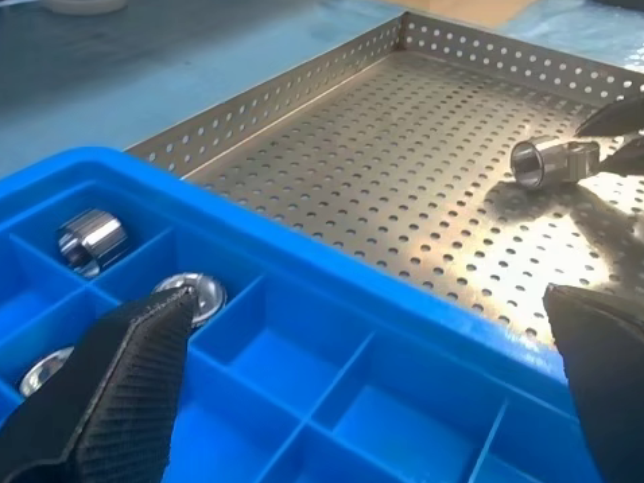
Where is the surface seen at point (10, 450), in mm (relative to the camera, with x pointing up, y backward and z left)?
(-24, -59, 36)

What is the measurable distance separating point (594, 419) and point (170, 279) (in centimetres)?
19.6

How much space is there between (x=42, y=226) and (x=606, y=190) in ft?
1.222

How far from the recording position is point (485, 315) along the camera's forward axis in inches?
11.08

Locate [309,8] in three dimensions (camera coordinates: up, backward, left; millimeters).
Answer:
(296, -679, 17)

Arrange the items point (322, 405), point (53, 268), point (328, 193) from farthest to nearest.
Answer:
1. point (328, 193)
2. point (53, 268)
3. point (322, 405)

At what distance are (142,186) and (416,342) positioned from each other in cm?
14.9

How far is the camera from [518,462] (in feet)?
0.668

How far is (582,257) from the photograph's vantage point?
0.328 meters

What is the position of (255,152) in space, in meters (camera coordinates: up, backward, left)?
(0.066, -0.395, 0.050)

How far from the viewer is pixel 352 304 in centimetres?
21.7

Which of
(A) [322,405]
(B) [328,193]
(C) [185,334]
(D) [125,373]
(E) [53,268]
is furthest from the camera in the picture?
(B) [328,193]

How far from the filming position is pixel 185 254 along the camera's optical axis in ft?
0.844

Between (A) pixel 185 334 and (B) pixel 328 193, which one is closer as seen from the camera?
(A) pixel 185 334

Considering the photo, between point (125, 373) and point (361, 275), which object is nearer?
point (125, 373)

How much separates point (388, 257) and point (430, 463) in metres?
0.133

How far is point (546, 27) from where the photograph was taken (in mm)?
700

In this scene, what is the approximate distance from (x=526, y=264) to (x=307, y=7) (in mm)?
501

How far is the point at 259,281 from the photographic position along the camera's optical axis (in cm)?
23.4

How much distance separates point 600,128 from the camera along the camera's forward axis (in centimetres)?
40.6

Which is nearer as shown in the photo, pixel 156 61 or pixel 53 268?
pixel 53 268

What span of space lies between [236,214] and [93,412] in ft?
0.595

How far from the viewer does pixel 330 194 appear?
361mm
